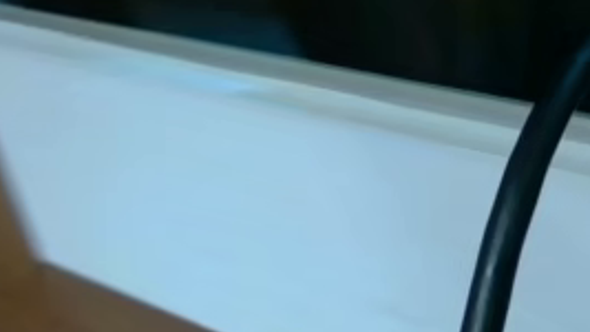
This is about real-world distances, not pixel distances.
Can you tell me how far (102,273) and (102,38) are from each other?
369mm

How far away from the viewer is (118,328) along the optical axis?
3.316ft

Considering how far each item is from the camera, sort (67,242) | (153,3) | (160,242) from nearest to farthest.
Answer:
(153,3)
(160,242)
(67,242)

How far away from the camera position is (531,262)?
58.2 centimetres

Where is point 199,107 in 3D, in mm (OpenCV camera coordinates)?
(-92, -58, 770)

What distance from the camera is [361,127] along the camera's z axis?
64.2 centimetres

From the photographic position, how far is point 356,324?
76.8cm

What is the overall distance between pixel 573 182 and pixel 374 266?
245 mm

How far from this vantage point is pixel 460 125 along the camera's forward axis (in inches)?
22.52

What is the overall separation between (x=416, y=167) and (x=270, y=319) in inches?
13.19

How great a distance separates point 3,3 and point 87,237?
0.322m

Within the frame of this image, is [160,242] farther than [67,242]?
No

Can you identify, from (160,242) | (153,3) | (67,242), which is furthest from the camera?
(67,242)

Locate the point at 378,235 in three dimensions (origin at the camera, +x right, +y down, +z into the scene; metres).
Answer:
(0.082, 0.067, 0.685)

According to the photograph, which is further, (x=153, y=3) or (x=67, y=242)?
(x=67, y=242)

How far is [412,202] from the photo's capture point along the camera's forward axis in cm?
64.0

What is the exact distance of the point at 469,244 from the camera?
0.617 metres

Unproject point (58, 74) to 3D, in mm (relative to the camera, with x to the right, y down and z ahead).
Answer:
(-265, -104, 905)

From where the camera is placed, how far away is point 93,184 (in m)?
0.972

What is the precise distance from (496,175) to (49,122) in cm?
60.9

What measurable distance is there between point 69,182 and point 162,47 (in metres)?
0.290

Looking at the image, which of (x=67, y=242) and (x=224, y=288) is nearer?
(x=224, y=288)

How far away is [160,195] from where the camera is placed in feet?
2.918
